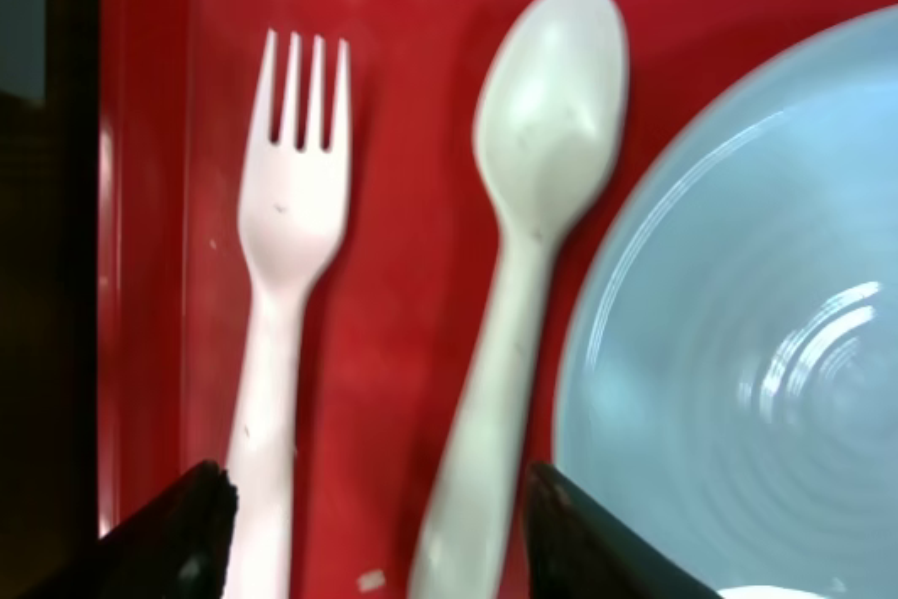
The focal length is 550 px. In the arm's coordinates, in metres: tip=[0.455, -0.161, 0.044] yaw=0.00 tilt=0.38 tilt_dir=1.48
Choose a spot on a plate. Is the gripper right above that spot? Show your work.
Plate: at (736, 424)
Going straight down, the gripper lands at: (369, 412)
Offset right in the image ≈ 0.099 m
Offset up in the image ≈ -0.003 m
Image right, in the arm's axes = (cos(yaw), sin(yaw)) = (cos(0.00), sin(0.00)) = (1.000, 0.000)
Image up, in the arm's axes = (-sin(yaw), cos(yaw)) = (0.000, 1.000)
Move = offset right × image right + offset up × image up = 0.099 × (1.000, 0.000) + (-0.003) × (0.000, 1.000) = (0.099, -0.003) m
Target = tip + move = (0.455, -0.161) + (0.099, -0.003) = (0.554, -0.164) m
Distance to move = √(0.099² + (-0.003)²) = 0.099 m
Lined up (within 0.02 m)? 0.099 ≥ 0.02, so no
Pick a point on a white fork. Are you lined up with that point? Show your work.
White fork: at (294, 194)
Going straight down, the gripper lands at: (369, 412)
Offset right in the image ≈ -0.018 m
Offset up in the image ≈ 0.056 m
Image right, in the arm's axes = (cos(yaw), sin(yaw)) = (cos(0.00), sin(0.00)) = (1.000, 0.000)
Image up, in the arm's axes = (-sin(yaw), cos(yaw)) = (0.000, 1.000)
Move = offset right × image right + offset up × image up = -0.018 × (1.000, 0.000) + 0.056 × (0.000, 1.000) = (-0.018, 0.056) m
Target = tip + move = (0.455, -0.161) + (-0.018, 0.056) = (0.437, -0.105) m
Distance to move = √((-0.018)² + 0.056²) = 0.059 m
Lined up (within 0.02 m)? 0.059 ≥ 0.02, so no
